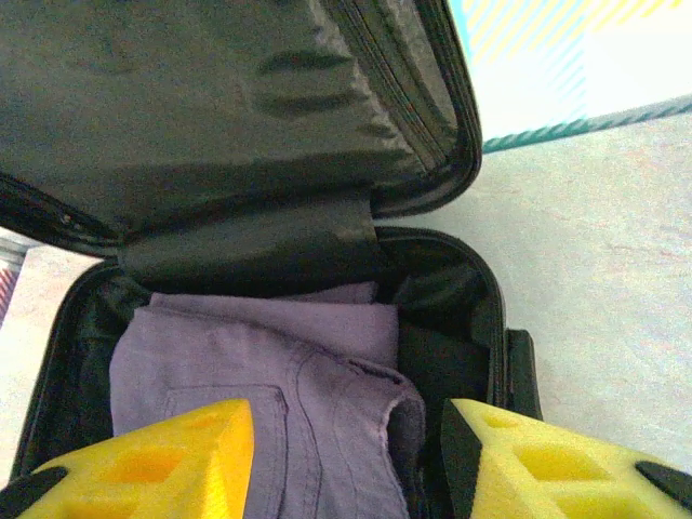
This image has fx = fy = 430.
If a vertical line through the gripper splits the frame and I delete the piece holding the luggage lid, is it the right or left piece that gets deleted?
Left.

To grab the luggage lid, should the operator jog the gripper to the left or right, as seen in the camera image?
Left.

